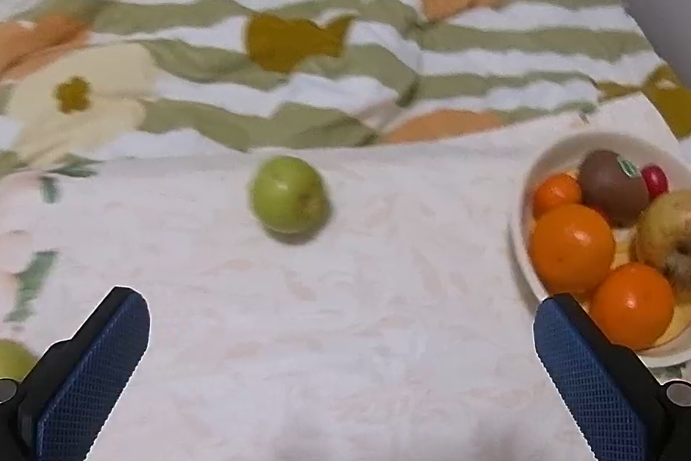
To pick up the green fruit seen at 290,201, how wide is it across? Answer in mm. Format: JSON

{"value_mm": 50}

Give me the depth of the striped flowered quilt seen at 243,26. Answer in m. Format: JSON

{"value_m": 0.72}

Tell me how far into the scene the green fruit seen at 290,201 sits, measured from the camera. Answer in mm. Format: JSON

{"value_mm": 302}

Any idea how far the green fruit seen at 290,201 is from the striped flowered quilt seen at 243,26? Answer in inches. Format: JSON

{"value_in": 20}

